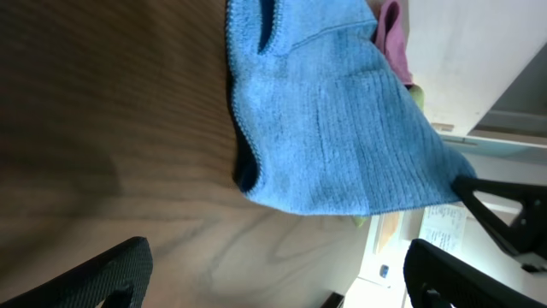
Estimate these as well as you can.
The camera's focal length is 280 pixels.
If I wanted my jaws lined up with the cloth at (350, 156), how far would I slide sideways?
A) right by 0.076 m
B) left by 0.076 m
A) right by 0.076 m
Along the approach direction, how far must the gripper still advance to reach the cloth at (350, 156)?
A) 0.696 m
B) 0.354 m
C) 0.180 m
D) 0.091 m
C) 0.180 m
